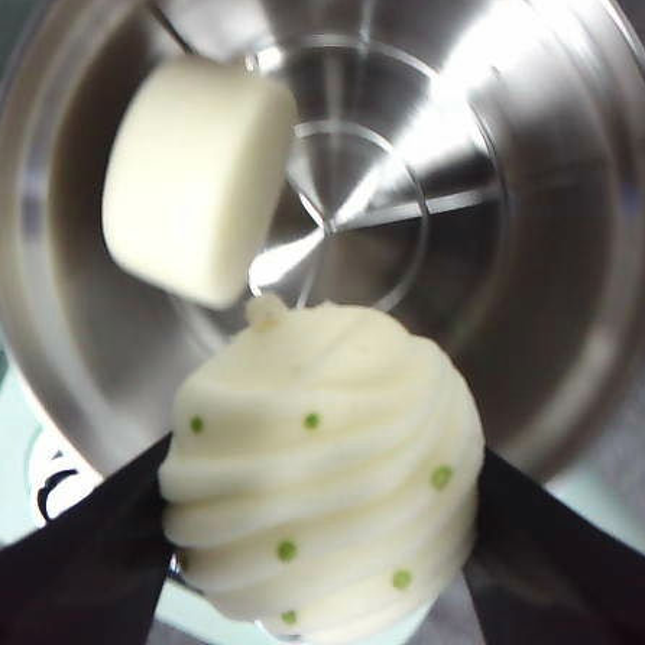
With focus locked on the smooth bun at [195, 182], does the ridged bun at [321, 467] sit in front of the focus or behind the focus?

in front of the focus

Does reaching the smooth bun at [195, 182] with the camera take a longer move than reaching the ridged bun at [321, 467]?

yes

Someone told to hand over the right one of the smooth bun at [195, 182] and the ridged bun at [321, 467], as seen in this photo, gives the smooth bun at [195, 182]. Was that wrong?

yes

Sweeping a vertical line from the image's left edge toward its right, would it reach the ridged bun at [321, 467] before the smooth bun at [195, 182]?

no

